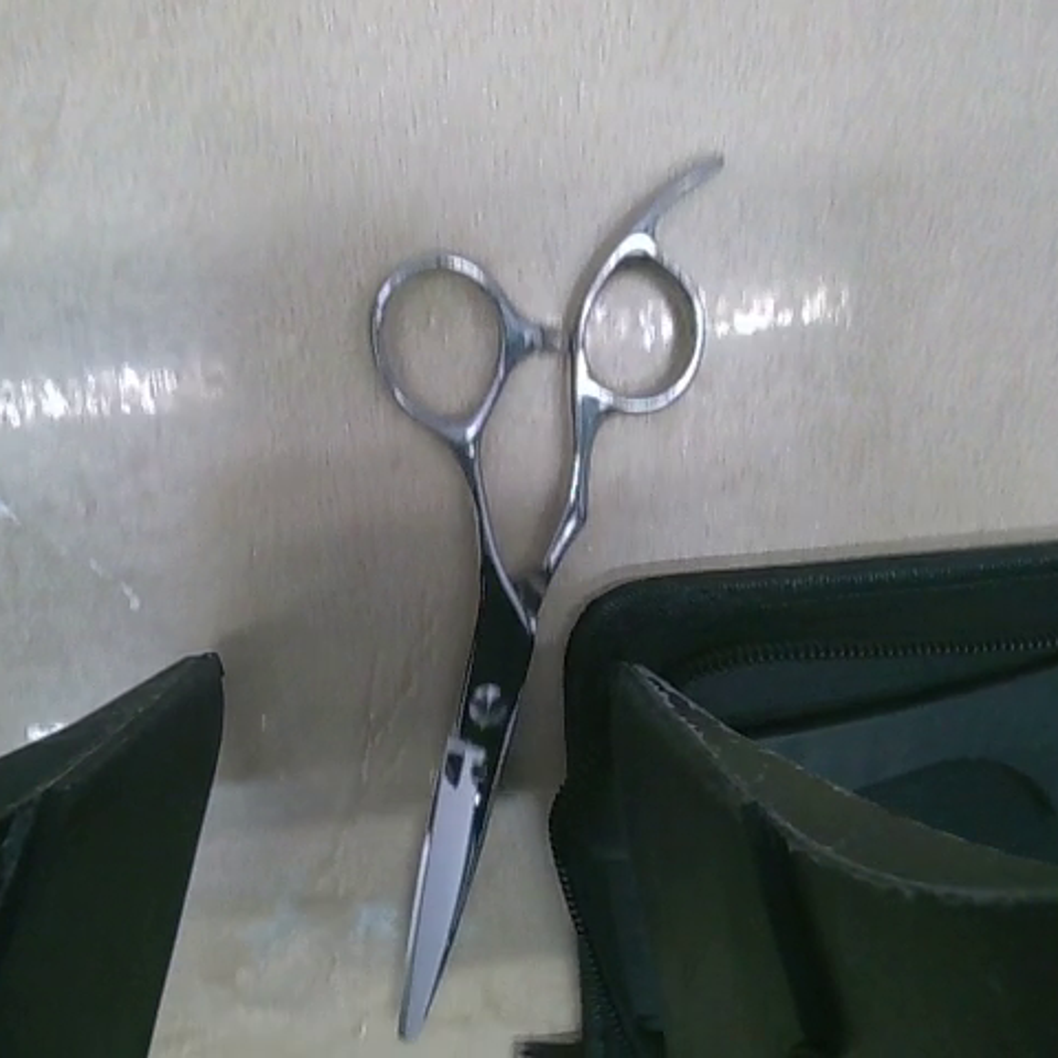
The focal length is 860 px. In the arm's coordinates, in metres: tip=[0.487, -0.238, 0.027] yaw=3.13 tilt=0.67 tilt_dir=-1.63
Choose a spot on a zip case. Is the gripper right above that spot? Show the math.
Zip case: pixel (851, 816)
Going straight down, the gripper lands at: (414, 665)
Error right in the picture ≈ 0.042 m
Error up in the picture ≈ 0.009 m (measured parallel to the ground, though from here the point appears below the landing spot)
Picture right, in the arm's axes = (cos(yaw), sin(yaw)) = (cos(3.13), sin(3.13)) = (-1.000, 0.012)
Picture up, in the arm's axes = (-sin(yaw), cos(yaw)) = (-0.012, -1.000)
Move = error right · picture right + error up · picture up = 0.042 · (-1.000, 0.012) + 0.009 · (-0.012, -1.000) = (-0.042, -0.008) m
Target = tip + move = (0.487, -0.238) + (-0.042, -0.008) = (0.445, -0.246) m
Distance to move = √((-0.042)² + (-0.008)²) = 0.043 m
Lined up (within 0.02 m)? 0.043 ≥ 0.02, so no
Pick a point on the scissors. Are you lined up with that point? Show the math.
Scissors: pixel (503, 640)
Going straight down, the gripper lands at: (414, 665)
Error right in the picture ≈ 0.015 m
Error up in the picture ≈ 0.006 m
Picture right, in the arm's axes = (cos(yaw), sin(yaw)) = (cos(3.13), sin(3.13)) = (-1.000, 0.012)
Picture up, in the arm's axes = (-sin(yaw), cos(yaw)) = (-0.012, -1.000)
Move = error right · picture right + error up · picture up = 0.015 · (-1.000, 0.012) + 0.006 · (-0.012, -1.000) = (-0.015, -0.006) m
Target = tip + move = (0.487, -0.238) + (-0.015, -0.006) = (0.472, -0.244) m
Distance to move = √((-0.015)² + (-0.006)²) = 0.016 m
Lined up (within 0.02 m)? 0.016 < 0.02, so yes
